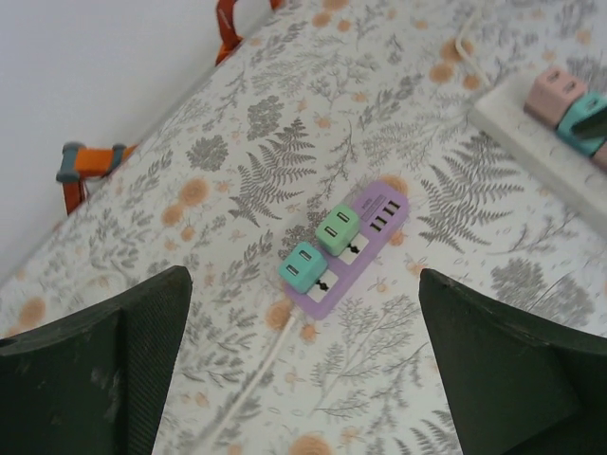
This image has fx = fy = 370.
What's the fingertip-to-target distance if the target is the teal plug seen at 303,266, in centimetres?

Around 19.2 centimetres, I'd say.

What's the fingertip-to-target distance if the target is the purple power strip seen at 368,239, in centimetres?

Around 24.5 centimetres, I'd say.

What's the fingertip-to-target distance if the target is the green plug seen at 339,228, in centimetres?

Around 20.0 centimetres, I'd say.

